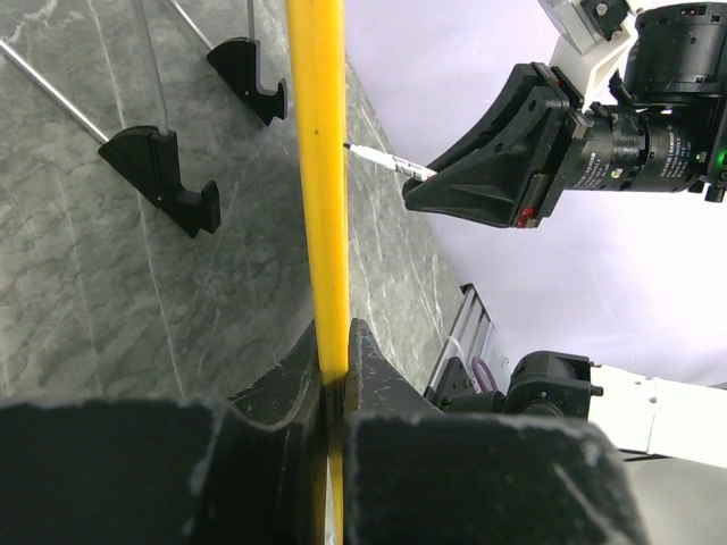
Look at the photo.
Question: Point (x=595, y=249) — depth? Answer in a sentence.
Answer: That's 62.3 cm.

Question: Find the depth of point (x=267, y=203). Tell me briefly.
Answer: 35.3 cm, roughly.

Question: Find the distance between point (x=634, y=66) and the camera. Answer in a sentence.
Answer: The camera is 30.6 cm from point (x=634, y=66).

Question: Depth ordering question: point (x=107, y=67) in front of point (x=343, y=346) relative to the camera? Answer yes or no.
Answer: no

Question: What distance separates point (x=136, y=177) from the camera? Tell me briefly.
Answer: Somewhere near 25.0 cm.

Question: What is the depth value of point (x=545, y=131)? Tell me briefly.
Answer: 27.8 cm from the camera.

